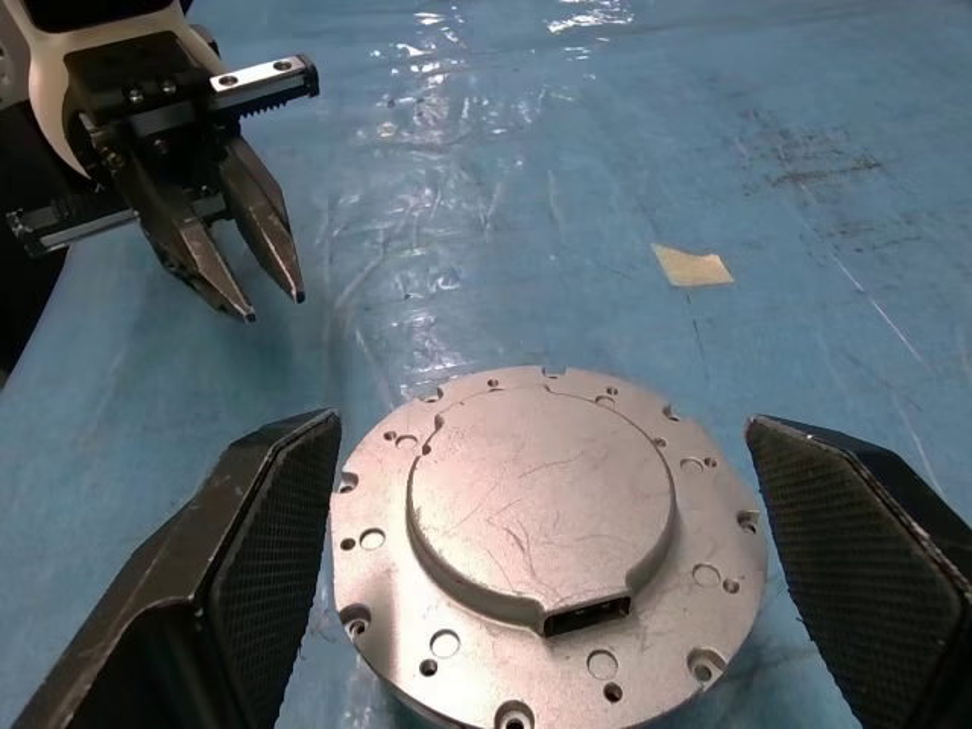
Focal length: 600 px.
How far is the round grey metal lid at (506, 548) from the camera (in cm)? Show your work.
Actual size ≈ 8.3 cm
Edges: (334, 548), (766, 548)
Size in pixels = 766 − 334 = 432 px
Distance from the camera = focal length × actual size / size in pixels = 600 × 8.3 / 432 = 11.5 cm
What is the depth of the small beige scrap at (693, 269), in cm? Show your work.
Actual size ≈ 2.6 cm
Edges: (661, 264), (730, 276)
Size in pixels = √((730 − 661)² + (276 − 264)²) = 70 px
Distance from the camera = focal length × actual size / size in pixels = 600 × 2.6 / 70 = 22.3 cm
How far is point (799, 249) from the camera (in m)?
0.237
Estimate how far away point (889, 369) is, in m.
0.196
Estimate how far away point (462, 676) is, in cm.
9.8
